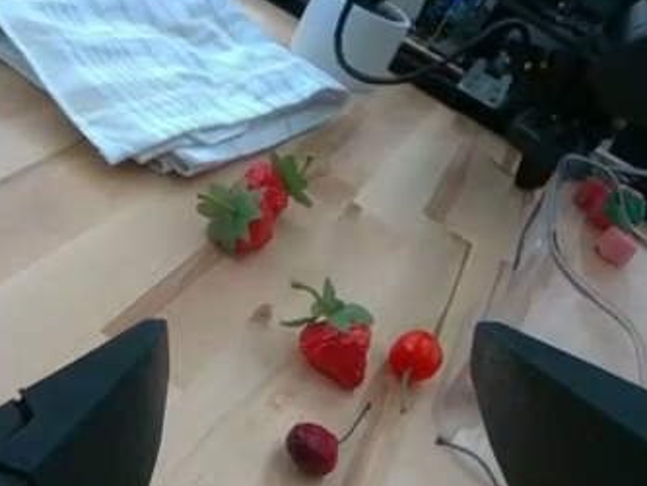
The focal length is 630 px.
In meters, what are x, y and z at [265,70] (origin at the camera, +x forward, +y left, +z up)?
(0.451, 0.043, 0.124)

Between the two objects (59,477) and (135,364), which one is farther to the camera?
(135,364)

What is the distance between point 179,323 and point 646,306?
36.5cm

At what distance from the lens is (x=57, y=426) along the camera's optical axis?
2.56 inches

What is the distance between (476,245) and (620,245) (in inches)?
6.92

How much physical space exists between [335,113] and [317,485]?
307 mm

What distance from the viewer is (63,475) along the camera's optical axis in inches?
2.46

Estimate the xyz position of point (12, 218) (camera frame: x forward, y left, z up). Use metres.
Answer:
(0.252, 0.130, 0.010)

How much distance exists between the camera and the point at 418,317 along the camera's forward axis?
0.326 meters

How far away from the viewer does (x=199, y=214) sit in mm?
312

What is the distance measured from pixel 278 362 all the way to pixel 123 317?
0.065 metres

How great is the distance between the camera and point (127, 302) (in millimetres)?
247

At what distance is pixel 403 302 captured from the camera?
0.328 m

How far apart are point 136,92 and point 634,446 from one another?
33.9 cm

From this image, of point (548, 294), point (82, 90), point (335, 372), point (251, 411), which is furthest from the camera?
point (548, 294)

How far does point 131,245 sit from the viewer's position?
0.892 ft

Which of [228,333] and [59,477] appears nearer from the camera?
[59,477]

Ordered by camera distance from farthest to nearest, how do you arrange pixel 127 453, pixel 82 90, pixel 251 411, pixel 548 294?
pixel 548 294
pixel 82 90
pixel 251 411
pixel 127 453

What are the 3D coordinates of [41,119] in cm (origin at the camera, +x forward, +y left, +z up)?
(31.4, 14.6, 6.4)

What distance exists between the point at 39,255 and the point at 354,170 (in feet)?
0.743

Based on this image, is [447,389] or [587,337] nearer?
[447,389]

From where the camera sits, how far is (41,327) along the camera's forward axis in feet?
0.720

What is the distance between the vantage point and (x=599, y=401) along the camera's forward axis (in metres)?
0.078
